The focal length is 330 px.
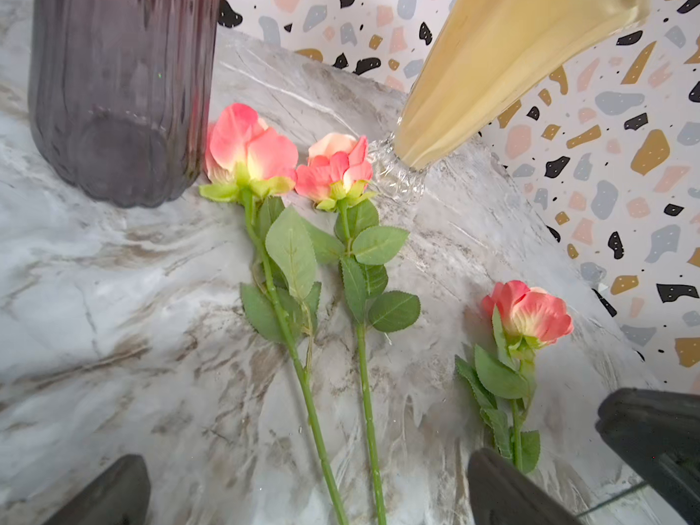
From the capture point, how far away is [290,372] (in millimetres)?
216

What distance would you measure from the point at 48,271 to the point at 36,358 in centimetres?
4.6

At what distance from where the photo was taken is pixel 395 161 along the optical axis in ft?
1.312

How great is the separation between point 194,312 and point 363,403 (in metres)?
0.130

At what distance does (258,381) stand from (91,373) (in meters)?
0.089

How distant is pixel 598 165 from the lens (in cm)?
66.8

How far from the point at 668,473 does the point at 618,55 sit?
2.414ft

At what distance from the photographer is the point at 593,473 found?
1.126 ft

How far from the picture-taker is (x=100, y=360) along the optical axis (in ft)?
0.514

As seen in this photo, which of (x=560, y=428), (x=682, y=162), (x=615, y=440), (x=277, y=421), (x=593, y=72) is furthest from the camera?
(x=593, y=72)

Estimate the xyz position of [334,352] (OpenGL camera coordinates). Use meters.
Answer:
(-0.013, -0.063, -0.245)

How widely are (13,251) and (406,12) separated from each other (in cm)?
59.5

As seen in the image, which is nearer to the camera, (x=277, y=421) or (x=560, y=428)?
(x=277, y=421)

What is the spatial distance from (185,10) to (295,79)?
303 millimetres

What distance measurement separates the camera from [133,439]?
14.8cm

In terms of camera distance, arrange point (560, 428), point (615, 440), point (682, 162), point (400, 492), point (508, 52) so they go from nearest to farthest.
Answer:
point (615, 440) → point (400, 492) → point (508, 52) → point (560, 428) → point (682, 162)

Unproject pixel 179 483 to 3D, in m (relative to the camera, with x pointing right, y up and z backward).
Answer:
(-0.083, -0.101, -0.150)

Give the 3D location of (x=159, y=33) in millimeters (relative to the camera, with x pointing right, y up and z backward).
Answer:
(-90, 101, -152)

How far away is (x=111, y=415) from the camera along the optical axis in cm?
14.7

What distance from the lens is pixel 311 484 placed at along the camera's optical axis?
0.611ft

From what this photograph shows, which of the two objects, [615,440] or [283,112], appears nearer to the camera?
[615,440]

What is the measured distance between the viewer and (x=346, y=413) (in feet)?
0.735

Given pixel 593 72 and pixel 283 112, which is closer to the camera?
pixel 283 112
